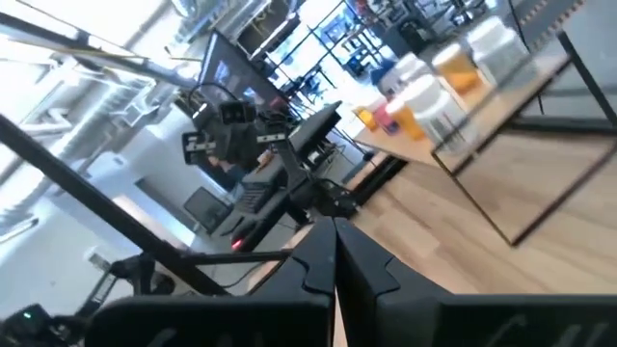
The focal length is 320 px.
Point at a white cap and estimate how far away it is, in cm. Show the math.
Location: (420, 93)
Edges: (408, 106), (437, 80)
Size in the image = √((437 − 408)² + (106 − 80)²) = 39 px
True size ≈ 4.3 cm
Depth = focal length × true size ÷ size in the image = 320 × 4.3 ÷ 39 = 35.3 cm
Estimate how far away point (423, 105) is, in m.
0.369
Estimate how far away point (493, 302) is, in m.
0.035
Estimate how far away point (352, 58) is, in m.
4.095
